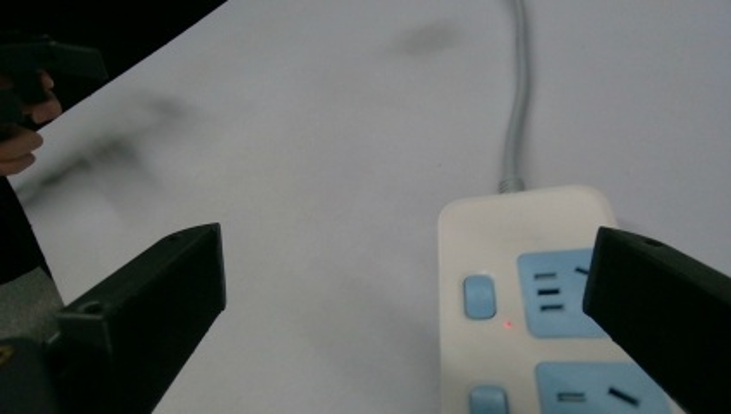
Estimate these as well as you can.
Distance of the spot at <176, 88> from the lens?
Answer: ~44.3 cm.
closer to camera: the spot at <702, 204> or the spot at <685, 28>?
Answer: The spot at <702, 204>.
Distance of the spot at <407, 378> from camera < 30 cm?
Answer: Yes.
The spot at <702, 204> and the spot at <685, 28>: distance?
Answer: ~13.6 cm.
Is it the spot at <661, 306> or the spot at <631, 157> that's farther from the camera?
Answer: The spot at <631, 157>.
